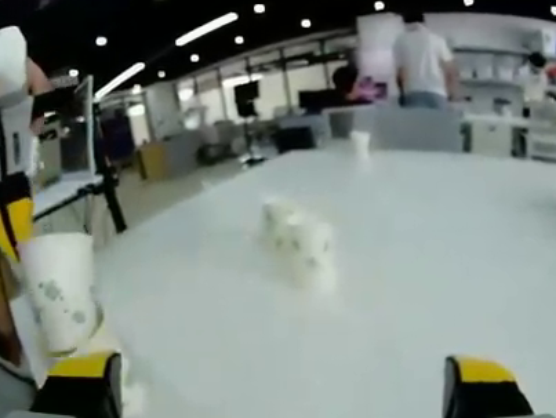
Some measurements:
Of the held cup @ column 61, row 294 and the surface at column 106, row 80, the one nearer the lens is the held cup @ column 61, row 294.
The 3D distance between the held cup @ column 61, row 294 and the surface at column 106, row 80 comes to 658.3 cm.
Along the depth axis, the surface at column 450, row 75 lies beyond the surface at column 28, row 250 by 177.7 cm.
Of the surface at column 482, row 253 and the surface at column 403, row 243, the one with the larger depth is the surface at column 403, row 243.
Taking depth into account, the surface at column 135, row 210 and the surface at column 403, row 243 are 399.8 cm apart.
